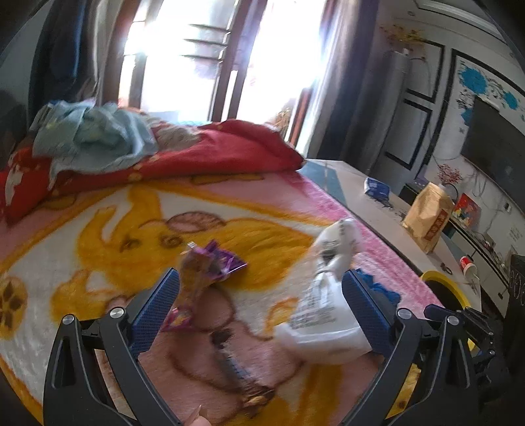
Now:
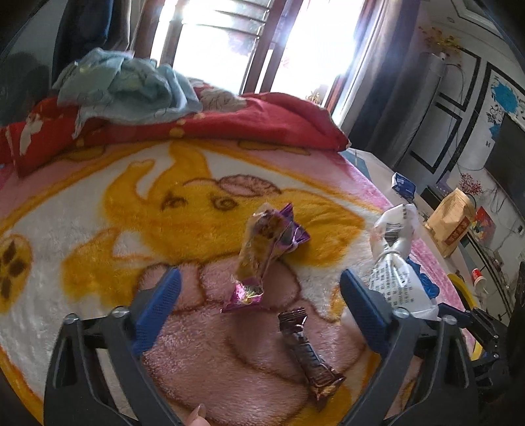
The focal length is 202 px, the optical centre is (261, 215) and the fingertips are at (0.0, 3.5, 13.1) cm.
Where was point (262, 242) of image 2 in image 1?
[190, 274]
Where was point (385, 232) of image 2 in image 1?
[321, 251]
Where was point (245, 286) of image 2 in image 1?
[180, 311]
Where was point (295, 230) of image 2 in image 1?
[229, 260]
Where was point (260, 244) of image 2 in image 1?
[188, 277]
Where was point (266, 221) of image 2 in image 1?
[192, 257]
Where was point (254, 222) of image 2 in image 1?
[182, 259]
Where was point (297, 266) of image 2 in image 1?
[233, 291]
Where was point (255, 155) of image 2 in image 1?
[205, 190]
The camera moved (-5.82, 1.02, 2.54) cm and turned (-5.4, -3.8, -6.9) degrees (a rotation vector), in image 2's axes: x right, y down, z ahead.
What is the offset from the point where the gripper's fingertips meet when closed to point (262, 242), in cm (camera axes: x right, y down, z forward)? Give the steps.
Match in image 1: (190, 274)
Lens distortion: too large to triangulate
Depth by eye ≈ 15.2 cm
Right of the camera = (x - centre x) × depth / focal length = (262 - 261) × 15.2 / 202 = 0.1 cm
Down from the camera = (y - centre y) × depth / focal length = (242 - 215) × 15.2 / 202 = 2.0 cm
Offset = (right, down, depth) - fingertips = (0.1, 2.0, 15.2) - (0.0, 3.5, 13.1) = (0.1, -1.5, 2.1) cm
Between the fingers? no
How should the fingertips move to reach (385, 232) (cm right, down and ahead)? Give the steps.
Match in image 1: (321, 251)
Lens distortion: too large to triangulate
Depth by eye ≈ 19.4 cm
Right of the camera ≈ 13.7 cm
Down from the camera ≈ 1.8 cm
Offset = (right, down, depth) - fingertips = (13.7, 1.8, 19.4) - (0.0, 3.5, 13.1) = (13.7, -1.7, 6.3) cm
Between the fingers? no
